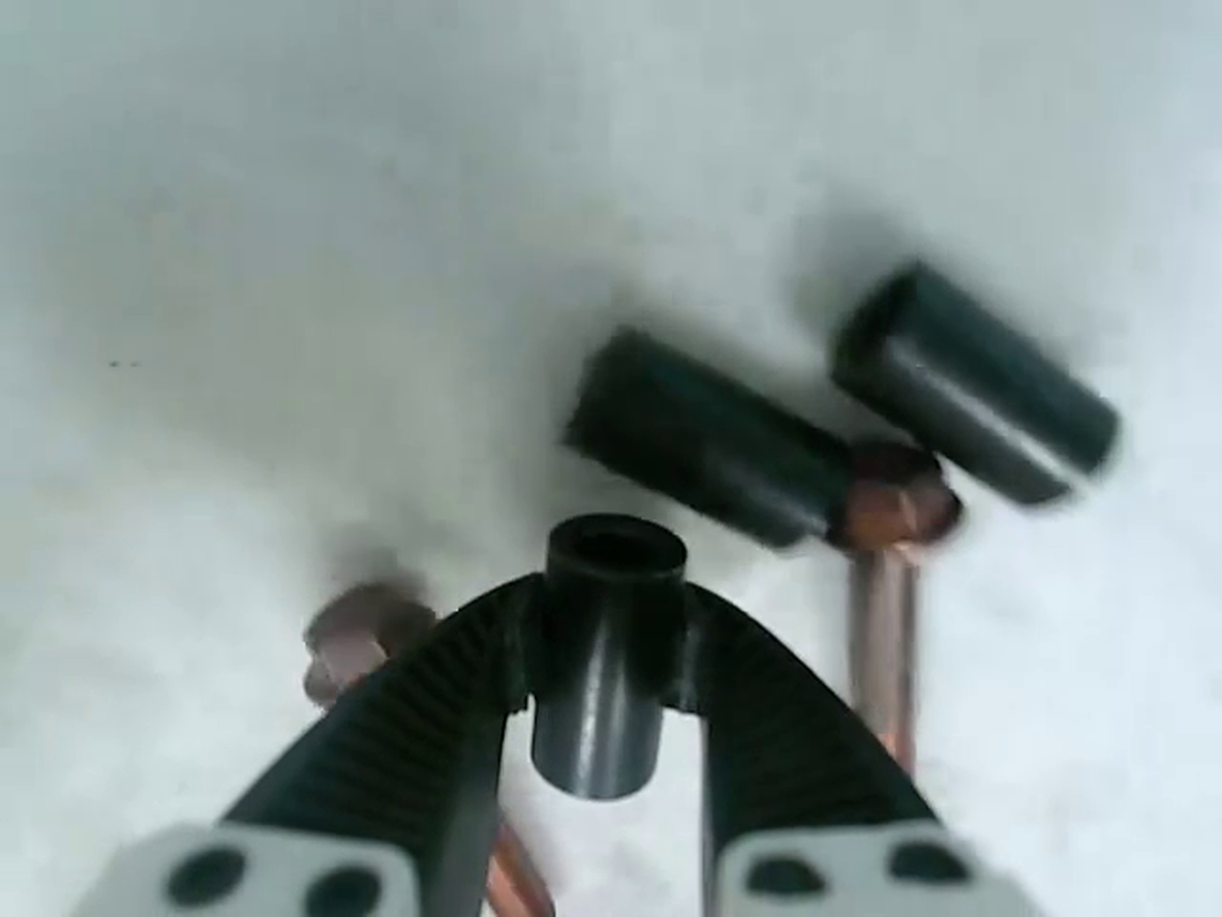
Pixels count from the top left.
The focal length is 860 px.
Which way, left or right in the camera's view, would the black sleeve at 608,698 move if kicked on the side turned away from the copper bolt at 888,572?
Right
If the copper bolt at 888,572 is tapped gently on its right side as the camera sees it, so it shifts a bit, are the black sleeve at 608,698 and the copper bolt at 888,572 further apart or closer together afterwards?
Closer together
